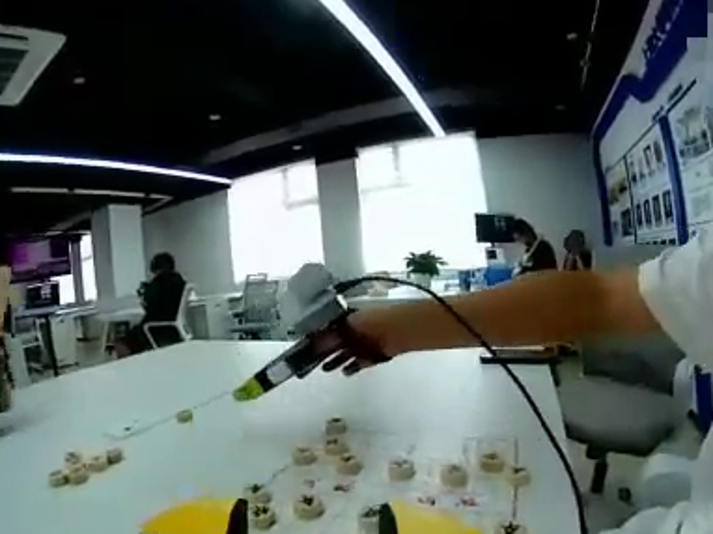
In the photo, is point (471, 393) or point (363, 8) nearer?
point (471, 393)

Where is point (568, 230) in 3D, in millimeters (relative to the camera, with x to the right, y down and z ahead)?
(2589, -517, 4323)

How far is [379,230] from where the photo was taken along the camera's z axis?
16.932ft

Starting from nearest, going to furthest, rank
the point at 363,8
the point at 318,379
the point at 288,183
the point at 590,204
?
the point at 318,379, the point at 363,8, the point at 590,204, the point at 288,183

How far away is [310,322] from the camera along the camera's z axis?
465 mm

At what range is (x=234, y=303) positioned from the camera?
4.536 metres

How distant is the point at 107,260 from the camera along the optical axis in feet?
18.491

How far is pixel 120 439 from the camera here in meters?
0.457

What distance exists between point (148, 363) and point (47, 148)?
12.946 ft

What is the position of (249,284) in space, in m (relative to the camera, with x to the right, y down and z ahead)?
(-1.233, 0.195, 4.444)

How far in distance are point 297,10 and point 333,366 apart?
2846mm

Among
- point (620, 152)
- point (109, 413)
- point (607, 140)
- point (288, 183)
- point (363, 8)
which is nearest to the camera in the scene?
point (109, 413)

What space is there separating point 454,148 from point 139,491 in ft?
16.705

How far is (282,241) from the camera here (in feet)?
18.978

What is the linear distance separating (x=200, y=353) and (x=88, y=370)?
351 mm

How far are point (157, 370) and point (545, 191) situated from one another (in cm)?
472.5

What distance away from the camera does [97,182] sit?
15.940ft

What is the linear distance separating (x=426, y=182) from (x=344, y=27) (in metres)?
2.879

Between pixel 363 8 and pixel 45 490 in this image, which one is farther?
pixel 363 8

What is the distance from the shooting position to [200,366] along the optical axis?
90.8cm

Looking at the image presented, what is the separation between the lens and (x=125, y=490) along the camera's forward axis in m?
0.321

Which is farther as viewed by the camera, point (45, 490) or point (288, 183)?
point (288, 183)

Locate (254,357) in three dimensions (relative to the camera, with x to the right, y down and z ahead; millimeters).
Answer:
(-263, 234, 983)
